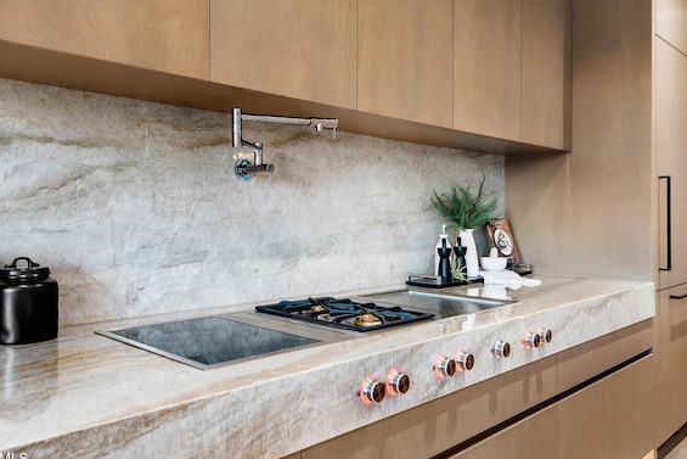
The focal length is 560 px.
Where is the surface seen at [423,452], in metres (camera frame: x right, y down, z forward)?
(0.19, 0.52, 1.34)

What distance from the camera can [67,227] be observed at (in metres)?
1.41

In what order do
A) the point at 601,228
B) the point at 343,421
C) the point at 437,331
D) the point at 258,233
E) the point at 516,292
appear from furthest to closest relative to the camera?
the point at 601,228, the point at 516,292, the point at 258,233, the point at 437,331, the point at 343,421

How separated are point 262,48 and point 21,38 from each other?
542 millimetres

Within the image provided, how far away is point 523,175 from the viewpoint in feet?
9.62

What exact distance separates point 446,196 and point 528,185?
0.57 meters

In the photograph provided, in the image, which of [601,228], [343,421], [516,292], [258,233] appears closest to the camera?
[343,421]

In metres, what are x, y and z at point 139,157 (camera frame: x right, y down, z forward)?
(-0.57, -0.20, 1.55)

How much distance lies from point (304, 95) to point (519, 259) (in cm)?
184

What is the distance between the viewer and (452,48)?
1.97 meters

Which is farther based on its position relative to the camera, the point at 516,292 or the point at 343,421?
the point at 516,292

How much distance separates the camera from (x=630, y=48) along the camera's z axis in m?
2.60

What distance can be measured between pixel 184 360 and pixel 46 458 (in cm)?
37

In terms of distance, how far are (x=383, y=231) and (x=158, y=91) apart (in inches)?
44.9

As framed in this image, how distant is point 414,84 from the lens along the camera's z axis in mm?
1800

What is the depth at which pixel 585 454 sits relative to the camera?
2.05 meters

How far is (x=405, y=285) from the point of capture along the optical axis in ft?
7.70

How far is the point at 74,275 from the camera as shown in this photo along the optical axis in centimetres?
143

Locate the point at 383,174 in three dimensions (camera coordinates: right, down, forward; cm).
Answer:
(16, -22, 230)

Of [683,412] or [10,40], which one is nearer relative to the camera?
[10,40]

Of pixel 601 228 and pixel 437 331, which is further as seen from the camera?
pixel 601 228

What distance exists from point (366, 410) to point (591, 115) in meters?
2.09

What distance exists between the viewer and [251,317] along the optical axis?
158cm
